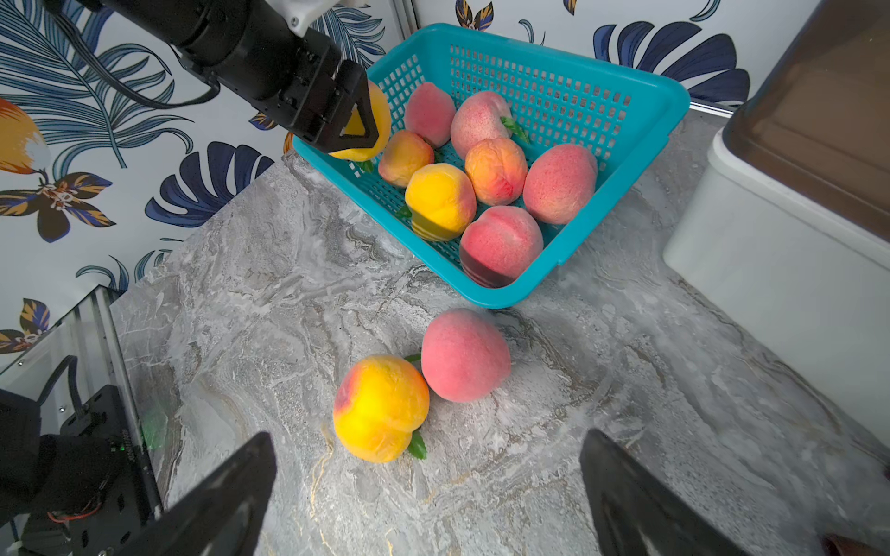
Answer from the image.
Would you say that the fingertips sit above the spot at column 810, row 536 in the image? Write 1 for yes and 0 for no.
1
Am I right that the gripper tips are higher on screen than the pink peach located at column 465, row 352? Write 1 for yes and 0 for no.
0
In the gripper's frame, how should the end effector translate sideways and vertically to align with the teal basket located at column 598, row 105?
right 17.1cm, then up 8.8cm
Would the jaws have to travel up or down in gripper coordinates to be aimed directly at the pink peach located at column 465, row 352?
down
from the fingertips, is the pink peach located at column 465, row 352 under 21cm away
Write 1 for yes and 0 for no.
1
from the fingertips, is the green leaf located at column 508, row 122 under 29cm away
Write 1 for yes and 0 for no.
0
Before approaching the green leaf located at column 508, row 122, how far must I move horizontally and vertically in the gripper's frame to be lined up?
right 9.1cm, then up 7.0cm
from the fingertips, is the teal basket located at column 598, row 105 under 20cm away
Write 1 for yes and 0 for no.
0
